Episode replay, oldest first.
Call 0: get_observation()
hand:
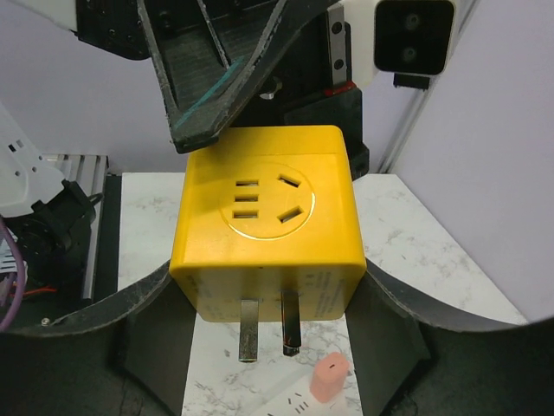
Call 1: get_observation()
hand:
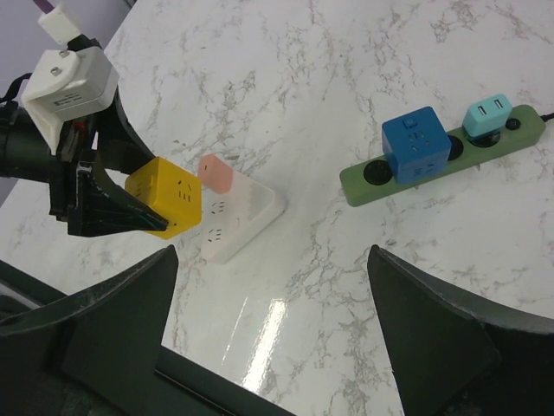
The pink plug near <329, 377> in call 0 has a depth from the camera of 15.0 inches.
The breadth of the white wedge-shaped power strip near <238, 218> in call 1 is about 4.4 inches.
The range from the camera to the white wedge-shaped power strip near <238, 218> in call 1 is 18.1 inches.
